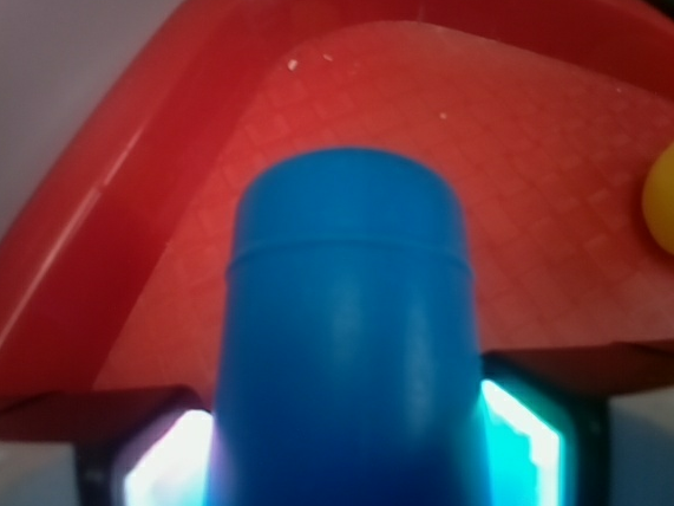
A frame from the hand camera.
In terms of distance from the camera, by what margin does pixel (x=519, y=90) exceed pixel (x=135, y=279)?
21 mm
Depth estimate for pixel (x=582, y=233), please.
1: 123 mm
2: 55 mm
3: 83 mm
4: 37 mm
3: 83 mm
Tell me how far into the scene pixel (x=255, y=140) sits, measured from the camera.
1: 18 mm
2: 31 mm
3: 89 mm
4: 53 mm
3: 89 mm
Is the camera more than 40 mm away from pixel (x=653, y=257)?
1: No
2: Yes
2: Yes
